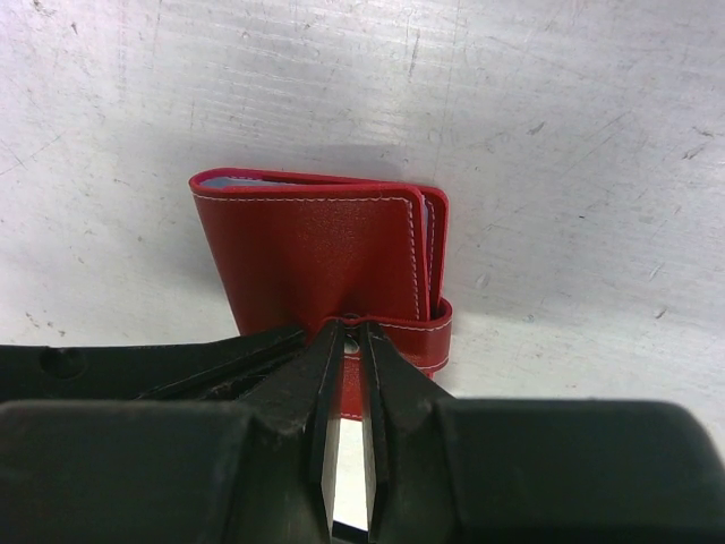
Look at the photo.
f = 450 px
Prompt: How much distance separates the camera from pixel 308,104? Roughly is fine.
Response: 5 inches

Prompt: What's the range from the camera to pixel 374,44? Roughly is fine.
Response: 4 inches

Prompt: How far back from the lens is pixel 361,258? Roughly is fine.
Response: 5 inches

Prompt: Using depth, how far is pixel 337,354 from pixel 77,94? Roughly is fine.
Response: 5 inches

